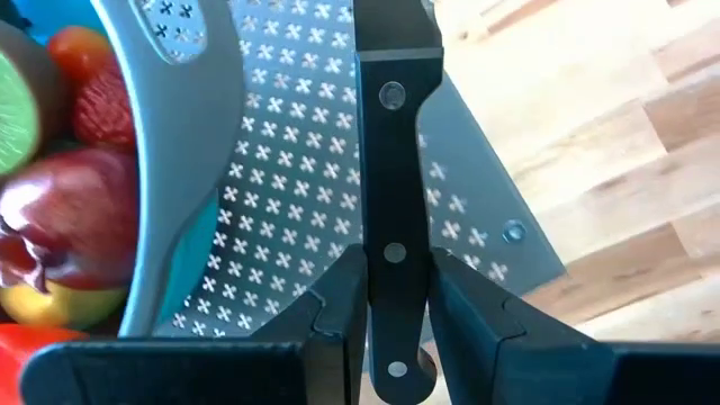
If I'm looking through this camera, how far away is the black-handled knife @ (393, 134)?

8.8 cm

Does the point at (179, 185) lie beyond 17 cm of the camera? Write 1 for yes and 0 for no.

0

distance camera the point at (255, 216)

16.5 cm

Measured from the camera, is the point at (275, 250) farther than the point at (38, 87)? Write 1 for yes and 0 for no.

1

